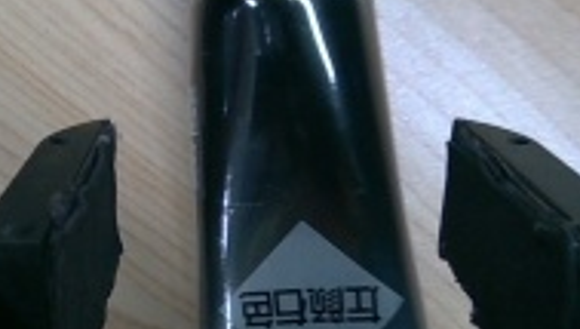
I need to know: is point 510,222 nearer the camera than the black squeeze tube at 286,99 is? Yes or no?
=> Yes.
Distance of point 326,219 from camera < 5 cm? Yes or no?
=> No.
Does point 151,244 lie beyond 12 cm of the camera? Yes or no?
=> Yes.
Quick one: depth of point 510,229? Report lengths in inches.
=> I'd estimate 3.4 in.
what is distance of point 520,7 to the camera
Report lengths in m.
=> Roughly 0.171 m from the viewpoint.
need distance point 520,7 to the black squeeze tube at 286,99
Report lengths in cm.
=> ~7.5 cm
